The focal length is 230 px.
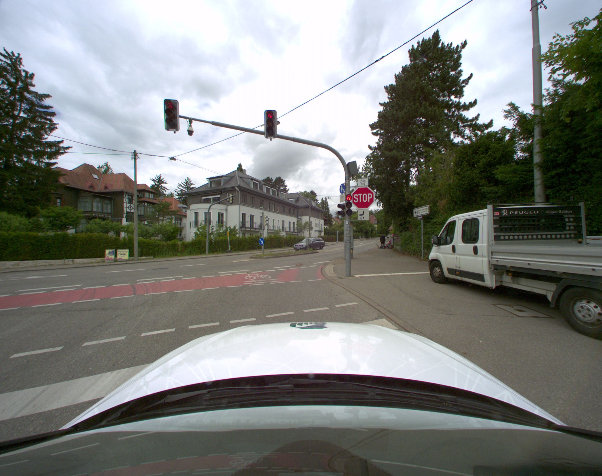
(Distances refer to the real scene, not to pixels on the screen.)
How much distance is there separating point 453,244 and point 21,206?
139ft

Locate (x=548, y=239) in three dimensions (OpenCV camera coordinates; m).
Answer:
(5.58, 0.06, 5.16)

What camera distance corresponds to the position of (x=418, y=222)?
15.0m

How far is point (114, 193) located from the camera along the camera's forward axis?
4195cm

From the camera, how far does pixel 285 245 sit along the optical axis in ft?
117

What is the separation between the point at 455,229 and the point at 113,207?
176ft

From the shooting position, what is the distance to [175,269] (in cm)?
1187

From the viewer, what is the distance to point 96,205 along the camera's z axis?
130ft

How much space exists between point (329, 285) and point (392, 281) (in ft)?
7.31

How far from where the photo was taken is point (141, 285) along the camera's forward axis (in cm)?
750

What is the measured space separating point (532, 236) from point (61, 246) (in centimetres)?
2932

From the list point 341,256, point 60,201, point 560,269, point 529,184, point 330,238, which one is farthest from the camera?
point 330,238

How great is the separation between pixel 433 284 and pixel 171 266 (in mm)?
13473

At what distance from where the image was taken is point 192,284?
7477mm

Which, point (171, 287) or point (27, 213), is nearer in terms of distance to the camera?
point (171, 287)

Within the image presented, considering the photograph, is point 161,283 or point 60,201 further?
point 60,201

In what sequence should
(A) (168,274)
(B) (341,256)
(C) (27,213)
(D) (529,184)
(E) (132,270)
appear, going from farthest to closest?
1. (C) (27,213)
2. (B) (341,256)
3. (E) (132,270)
4. (A) (168,274)
5. (D) (529,184)

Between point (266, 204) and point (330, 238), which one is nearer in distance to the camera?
point (266, 204)

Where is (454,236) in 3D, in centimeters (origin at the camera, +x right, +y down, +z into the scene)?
(423, 0, 636)

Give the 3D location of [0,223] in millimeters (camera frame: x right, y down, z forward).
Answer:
(-28838, -1204, 21288)

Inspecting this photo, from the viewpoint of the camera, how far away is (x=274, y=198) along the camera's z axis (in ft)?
146

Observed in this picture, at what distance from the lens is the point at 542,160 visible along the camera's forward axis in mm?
6814

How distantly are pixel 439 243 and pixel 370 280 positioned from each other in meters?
2.51
